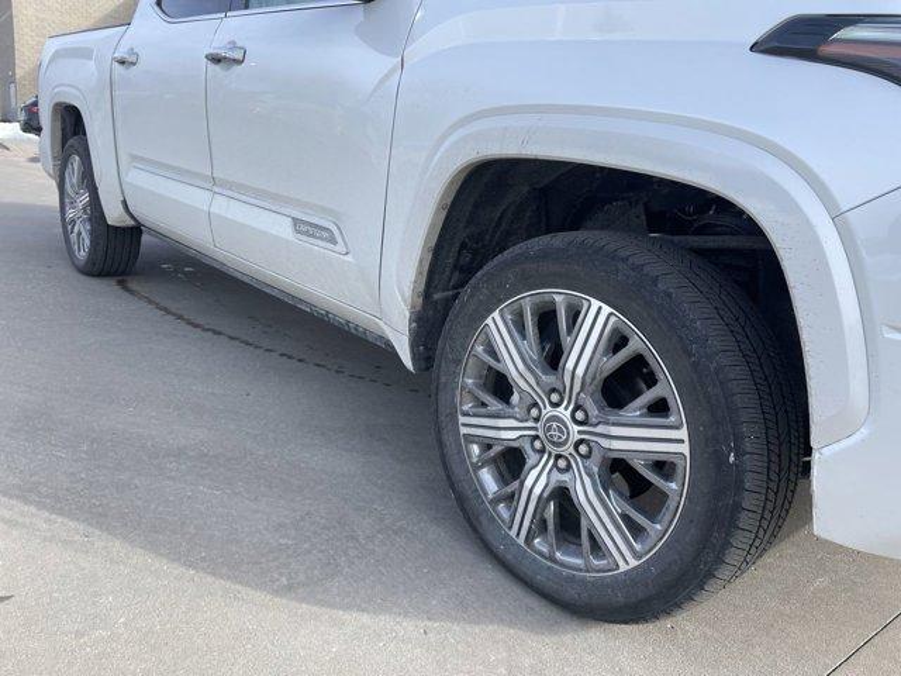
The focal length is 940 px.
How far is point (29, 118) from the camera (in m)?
8.21
